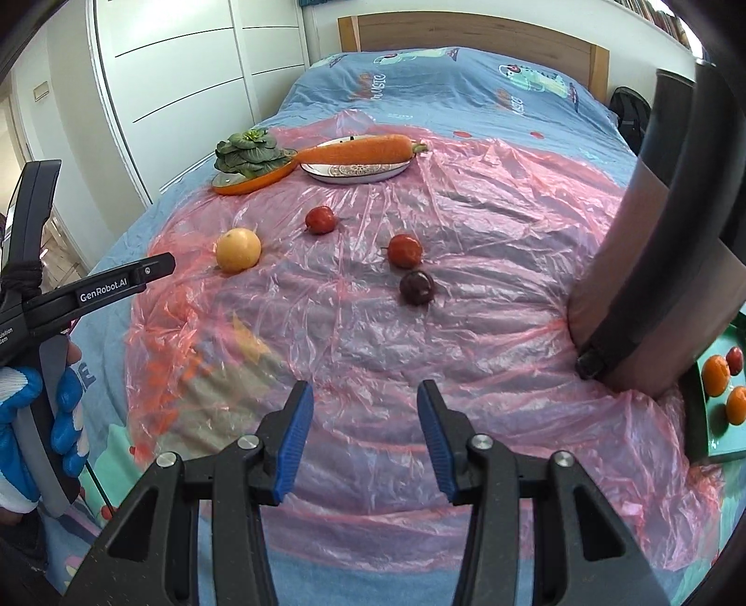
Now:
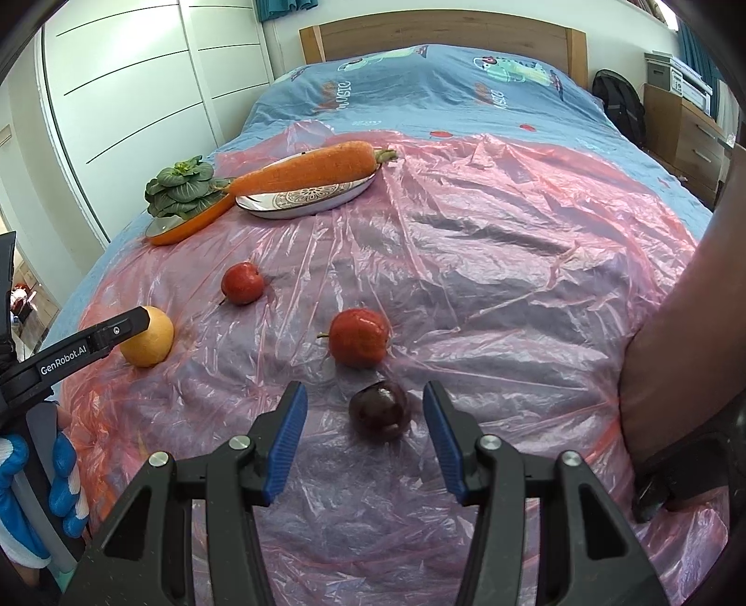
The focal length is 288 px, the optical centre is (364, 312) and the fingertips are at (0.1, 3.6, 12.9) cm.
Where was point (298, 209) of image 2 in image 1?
[353, 178]
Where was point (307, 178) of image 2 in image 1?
[360, 157]
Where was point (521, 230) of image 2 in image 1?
[508, 206]
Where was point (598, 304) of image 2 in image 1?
[554, 253]
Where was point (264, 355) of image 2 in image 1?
[343, 259]
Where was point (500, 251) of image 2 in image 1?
[493, 217]
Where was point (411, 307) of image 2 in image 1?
[435, 240]
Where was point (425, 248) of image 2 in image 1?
[445, 210]
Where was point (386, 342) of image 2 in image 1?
[421, 256]
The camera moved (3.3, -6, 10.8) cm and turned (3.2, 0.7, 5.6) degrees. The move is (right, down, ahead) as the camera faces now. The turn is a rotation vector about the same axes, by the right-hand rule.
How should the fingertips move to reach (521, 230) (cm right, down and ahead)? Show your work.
In image 1: (508, 206)
Lens distortion: too large to triangulate
Depth ≈ 19.3 cm
Right of the camera ≈ 12.3 cm
Down from the camera ≈ -6.5 cm
Offset = (right, down, depth) − fingertips = (12.3, -6.5, 19.3) − (0.1, 3.6, 12.9) = (12.2, -10.1, 6.4) cm
Is that point where the fingertips would close? no
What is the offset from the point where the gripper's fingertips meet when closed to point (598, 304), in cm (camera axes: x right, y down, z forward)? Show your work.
In image 1: (554, 253)
Lens distortion: too large to triangulate
Depth ≈ 14.0 cm
Right of the camera ≈ 15.2 cm
Down from the camera ≈ -0.6 cm
Offset = (right, down, depth) − fingertips = (15.2, -0.6, 14.0) − (0.1, 3.6, 12.9) = (15.1, -4.2, 1.1) cm
Is that point where the fingertips would close? no
